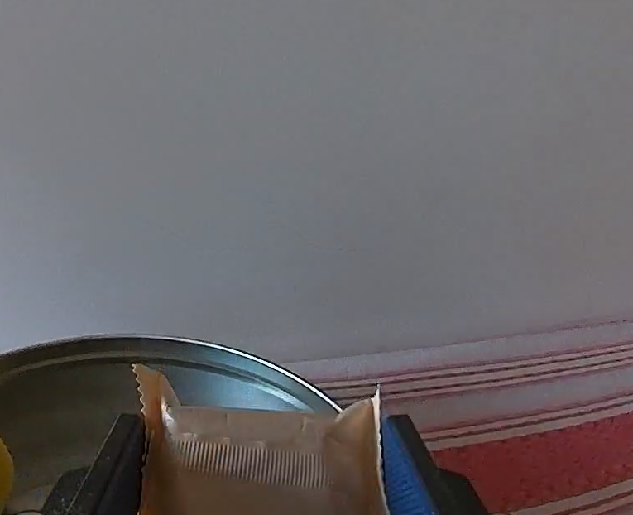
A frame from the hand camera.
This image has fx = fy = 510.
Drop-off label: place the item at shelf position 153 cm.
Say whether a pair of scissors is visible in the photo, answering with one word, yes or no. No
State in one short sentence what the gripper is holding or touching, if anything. The gripper is holding a tan wrapped packet with crimped ends.
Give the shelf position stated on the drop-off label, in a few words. 153 cm
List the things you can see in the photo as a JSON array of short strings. ["wrapped packet", "gripper fingers", "round metal rim", "striped cloth", "plain grey wall or surface", "yellow object at the left edge"]
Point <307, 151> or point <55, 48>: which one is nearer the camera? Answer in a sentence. Of point <307, 151> and point <55, 48>, the lower depth value goes to point <55, 48>.
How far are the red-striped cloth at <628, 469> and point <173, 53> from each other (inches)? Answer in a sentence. The 3D distance between the red-striped cloth at <628, 469> and point <173, 53> comes to 17.6 inches.
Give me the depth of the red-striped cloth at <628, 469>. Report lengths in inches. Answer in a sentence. From where the picture was taken, the red-striped cloth at <628, 469> is about 12.4 inches away.
